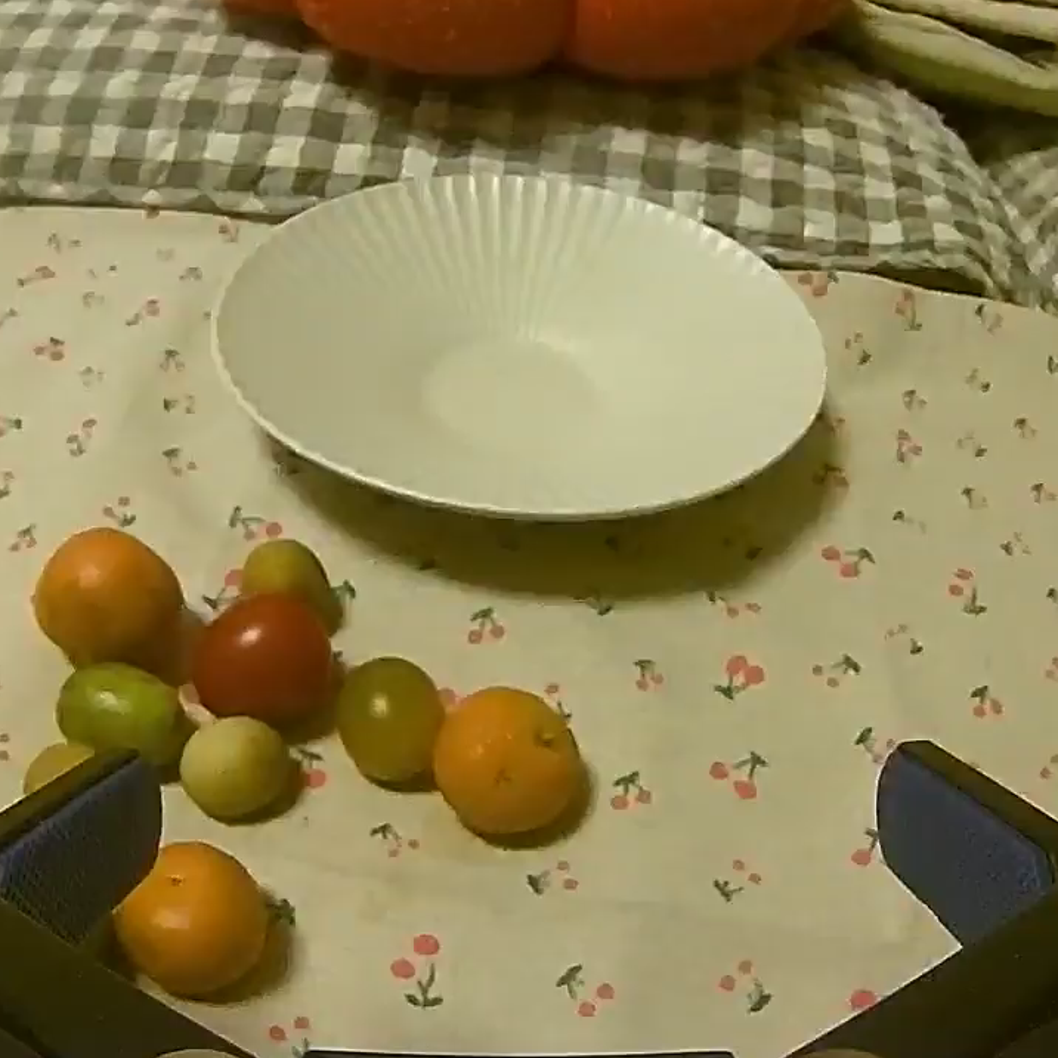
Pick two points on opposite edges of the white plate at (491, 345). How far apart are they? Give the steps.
Physical size ≈ 21.3 cm
Opposite edges: (213, 331), (825, 363)
Size in pixels = √((825 − 213)² + (363 − 331)²) = 613 px
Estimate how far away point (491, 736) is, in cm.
26.2
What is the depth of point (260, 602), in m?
0.287
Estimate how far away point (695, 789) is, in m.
0.284
